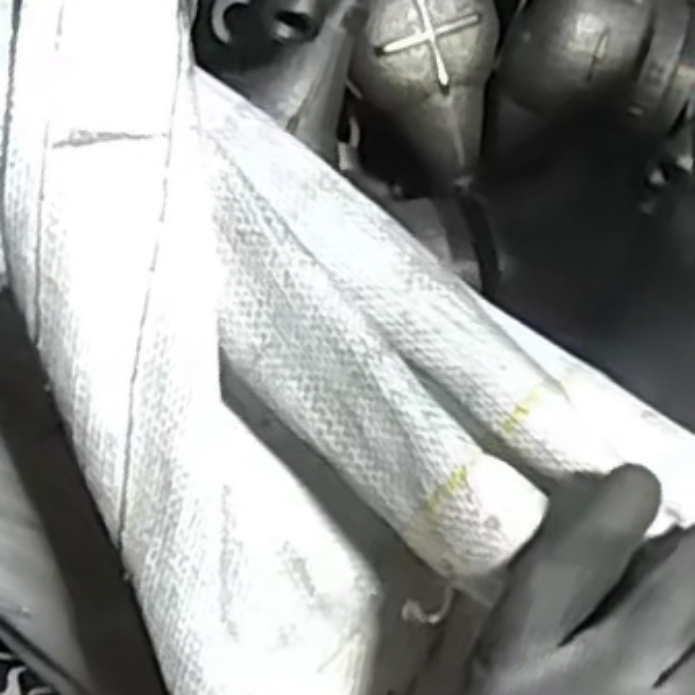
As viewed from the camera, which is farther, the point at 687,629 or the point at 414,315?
the point at 414,315

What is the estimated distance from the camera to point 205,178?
1.114 feet

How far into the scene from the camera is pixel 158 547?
0.342m

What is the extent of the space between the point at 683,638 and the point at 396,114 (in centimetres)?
38.2

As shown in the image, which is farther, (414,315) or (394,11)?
(394,11)

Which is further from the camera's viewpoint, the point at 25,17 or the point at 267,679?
the point at 267,679

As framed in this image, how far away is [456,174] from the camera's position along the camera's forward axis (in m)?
0.640

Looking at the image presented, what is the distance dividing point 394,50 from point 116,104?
0.959 feet

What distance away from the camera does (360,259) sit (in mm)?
342

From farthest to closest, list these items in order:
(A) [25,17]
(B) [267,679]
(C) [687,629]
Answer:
(B) [267,679] → (A) [25,17] → (C) [687,629]

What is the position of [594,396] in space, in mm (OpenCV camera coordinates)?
(72, 14, 367)

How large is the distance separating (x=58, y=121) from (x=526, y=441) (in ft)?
0.480

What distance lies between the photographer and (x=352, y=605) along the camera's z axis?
0.374 m

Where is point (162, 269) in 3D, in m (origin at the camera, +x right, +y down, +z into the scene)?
(-0.049, -0.020, 0.335)

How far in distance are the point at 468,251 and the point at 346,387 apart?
0.285 metres

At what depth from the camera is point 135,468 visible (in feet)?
1.118

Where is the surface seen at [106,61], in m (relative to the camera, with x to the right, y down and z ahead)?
(-0.063, -0.075, 0.330)

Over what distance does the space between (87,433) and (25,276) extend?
45 millimetres

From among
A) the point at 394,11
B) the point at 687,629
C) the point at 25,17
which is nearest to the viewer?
the point at 687,629

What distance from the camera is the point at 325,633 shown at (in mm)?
374

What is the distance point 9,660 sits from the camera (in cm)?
51.6

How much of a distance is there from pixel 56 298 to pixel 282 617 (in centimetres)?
11.3

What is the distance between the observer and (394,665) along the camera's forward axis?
381mm
